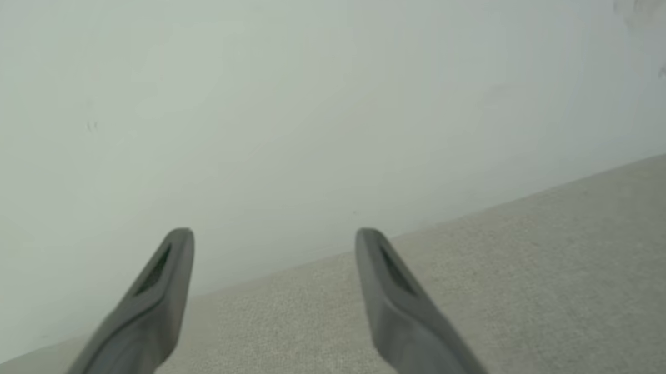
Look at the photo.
Of the spot at pixel [593, 33] and the spot at pixel [217, 336], the one nearer the lens is the spot at pixel [217, 336].
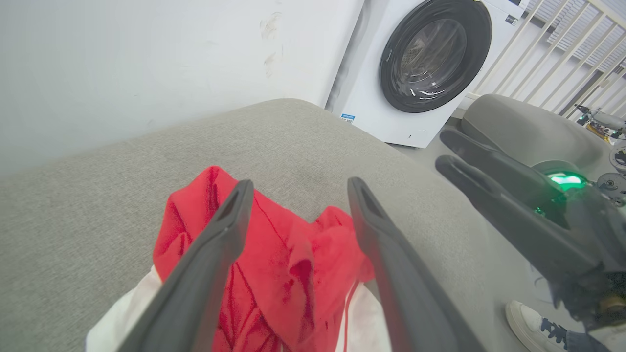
Of the washing machine at [425, 64] and the garment at [289, 263], the one nearer the lens is the garment.
